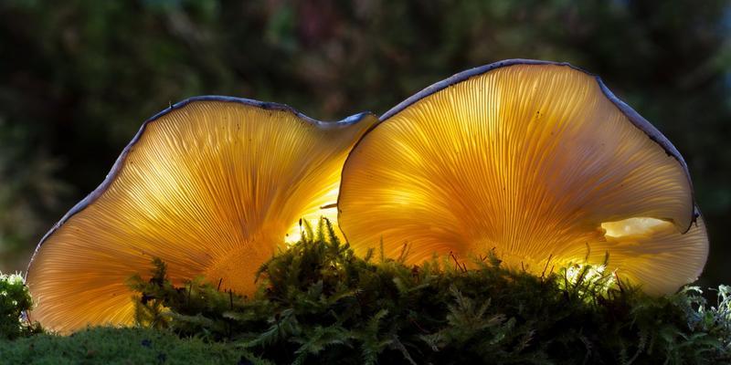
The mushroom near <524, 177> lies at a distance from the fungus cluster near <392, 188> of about 2 cm.
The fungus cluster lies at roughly 17 cm from the camera.
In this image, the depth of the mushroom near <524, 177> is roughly 16 cm.
